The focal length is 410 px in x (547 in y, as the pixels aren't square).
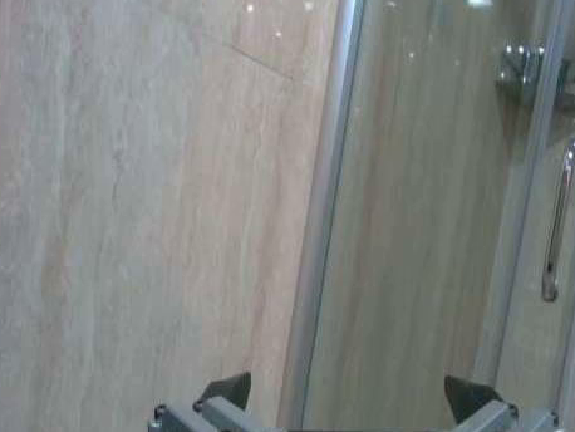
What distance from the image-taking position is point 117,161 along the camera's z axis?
1.776 ft

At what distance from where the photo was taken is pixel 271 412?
73.1cm

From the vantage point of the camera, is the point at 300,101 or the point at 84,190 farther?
the point at 300,101

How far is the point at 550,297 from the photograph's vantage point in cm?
45.5

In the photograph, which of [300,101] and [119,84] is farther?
[300,101]

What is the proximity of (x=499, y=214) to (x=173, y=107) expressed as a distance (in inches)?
17.32

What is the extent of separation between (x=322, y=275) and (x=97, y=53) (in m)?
0.411

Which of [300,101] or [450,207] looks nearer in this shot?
[450,207]

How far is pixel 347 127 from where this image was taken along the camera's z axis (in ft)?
2.353

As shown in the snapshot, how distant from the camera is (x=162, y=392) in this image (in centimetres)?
60.7

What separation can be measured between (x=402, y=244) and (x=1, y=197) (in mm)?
499

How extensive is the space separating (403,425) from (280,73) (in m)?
0.448

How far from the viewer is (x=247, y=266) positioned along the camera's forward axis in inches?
26.60

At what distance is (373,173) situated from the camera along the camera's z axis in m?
0.664

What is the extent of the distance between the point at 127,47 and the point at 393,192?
0.393 meters

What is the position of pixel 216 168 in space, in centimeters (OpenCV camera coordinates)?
(-10.0, -5.1, 62.4)

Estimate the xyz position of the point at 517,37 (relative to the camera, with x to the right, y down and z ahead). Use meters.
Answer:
(0.296, -0.172, 0.508)

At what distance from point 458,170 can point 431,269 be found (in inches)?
4.34

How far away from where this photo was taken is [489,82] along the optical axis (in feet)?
1.739

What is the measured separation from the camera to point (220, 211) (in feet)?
2.084

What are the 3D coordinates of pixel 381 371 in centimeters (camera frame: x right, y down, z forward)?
(14.5, 17.8, 60.6)
